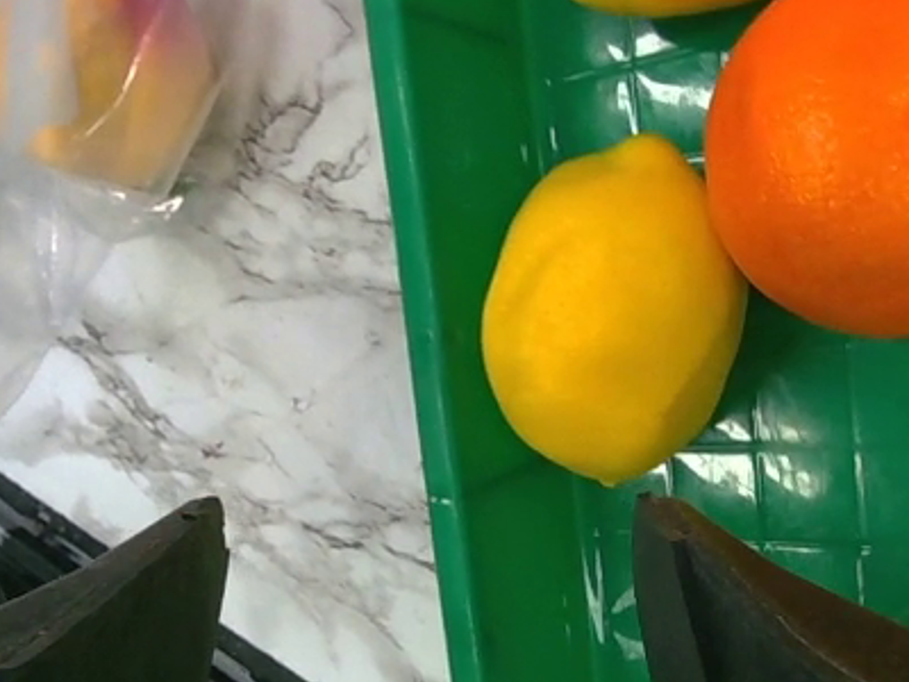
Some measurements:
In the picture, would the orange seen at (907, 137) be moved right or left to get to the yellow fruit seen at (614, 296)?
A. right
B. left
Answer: B. left
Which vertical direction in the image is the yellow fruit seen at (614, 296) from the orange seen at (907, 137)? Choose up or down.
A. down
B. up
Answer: A. down
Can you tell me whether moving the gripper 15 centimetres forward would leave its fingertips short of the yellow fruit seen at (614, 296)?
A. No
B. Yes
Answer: A. No
